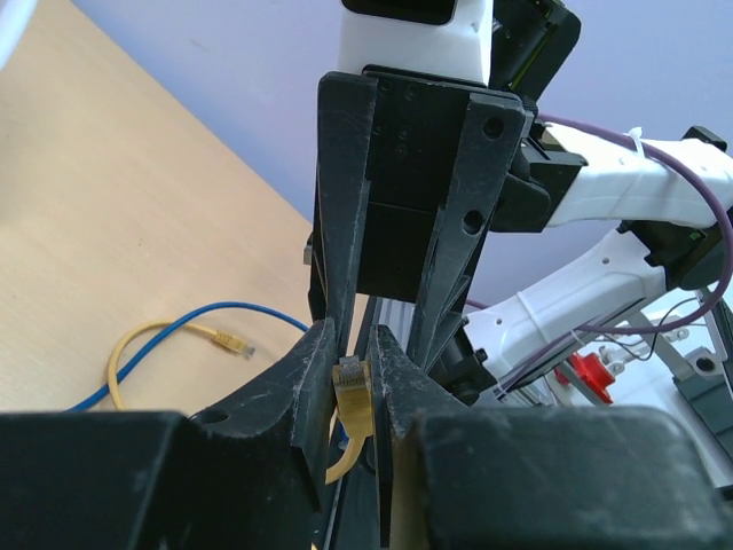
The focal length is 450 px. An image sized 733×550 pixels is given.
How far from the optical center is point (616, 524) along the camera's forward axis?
0.095 ft

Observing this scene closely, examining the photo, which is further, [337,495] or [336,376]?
[337,495]

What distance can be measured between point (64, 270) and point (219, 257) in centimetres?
17.0

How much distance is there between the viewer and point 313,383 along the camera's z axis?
0.094 meters

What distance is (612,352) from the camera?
4.227 ft

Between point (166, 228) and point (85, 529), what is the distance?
1.585 ft

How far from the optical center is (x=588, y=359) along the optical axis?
1.308m

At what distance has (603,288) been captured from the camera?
0.432m

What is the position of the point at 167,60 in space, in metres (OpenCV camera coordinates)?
(-0.311, -0.341, 0.684)

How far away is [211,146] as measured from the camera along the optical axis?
641 millimetres

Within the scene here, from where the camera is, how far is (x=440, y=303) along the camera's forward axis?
163 millimetres

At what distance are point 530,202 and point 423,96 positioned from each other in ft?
0.430

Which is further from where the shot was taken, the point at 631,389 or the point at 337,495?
the point at 631,389

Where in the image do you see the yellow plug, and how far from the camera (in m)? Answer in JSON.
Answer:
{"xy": [351, 395], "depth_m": 0.138}

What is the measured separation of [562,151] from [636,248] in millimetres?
199

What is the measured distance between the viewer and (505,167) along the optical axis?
162mm

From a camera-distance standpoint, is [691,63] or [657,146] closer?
[657,146]

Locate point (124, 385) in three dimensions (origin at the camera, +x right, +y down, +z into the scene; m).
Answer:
(-0.181, 0.077, 0.328)
